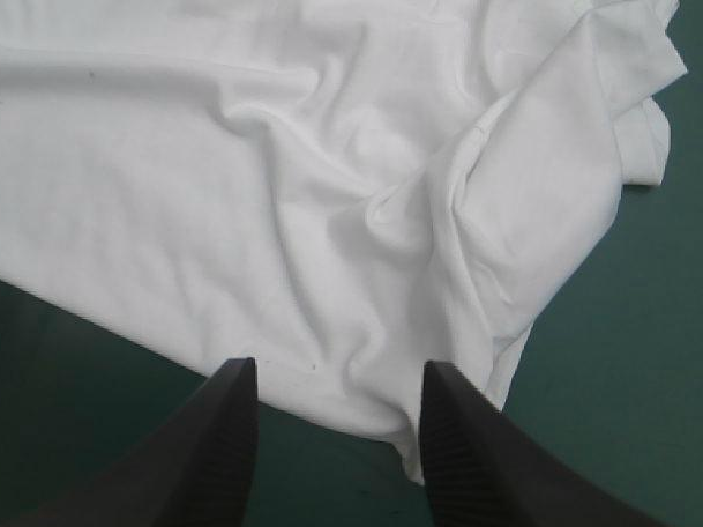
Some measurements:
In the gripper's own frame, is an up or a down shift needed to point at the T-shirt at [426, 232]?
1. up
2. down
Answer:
2
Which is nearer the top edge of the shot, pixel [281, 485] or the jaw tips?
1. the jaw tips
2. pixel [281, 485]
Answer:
1
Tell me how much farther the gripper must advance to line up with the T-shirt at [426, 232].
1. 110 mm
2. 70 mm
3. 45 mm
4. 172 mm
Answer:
4
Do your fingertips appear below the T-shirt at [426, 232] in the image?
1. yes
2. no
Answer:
1
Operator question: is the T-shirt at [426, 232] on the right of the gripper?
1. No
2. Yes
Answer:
2
